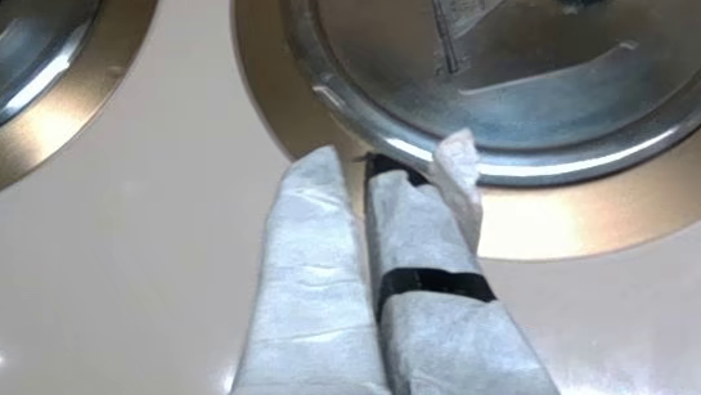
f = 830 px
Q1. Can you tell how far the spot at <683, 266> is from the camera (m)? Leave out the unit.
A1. 0.376

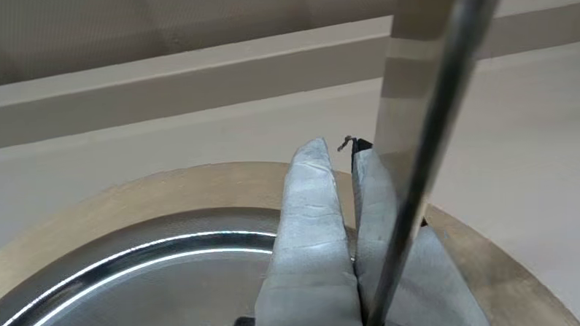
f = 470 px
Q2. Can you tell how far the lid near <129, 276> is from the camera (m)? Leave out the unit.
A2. 0.190

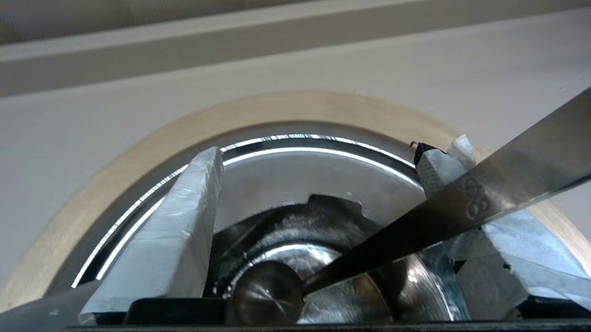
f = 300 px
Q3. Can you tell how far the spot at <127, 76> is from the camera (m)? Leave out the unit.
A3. 0.196

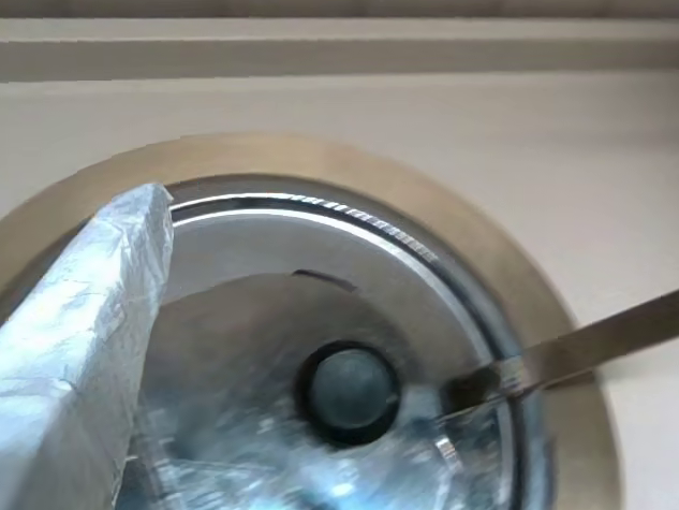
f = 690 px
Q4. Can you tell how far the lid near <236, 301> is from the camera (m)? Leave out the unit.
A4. 0.303

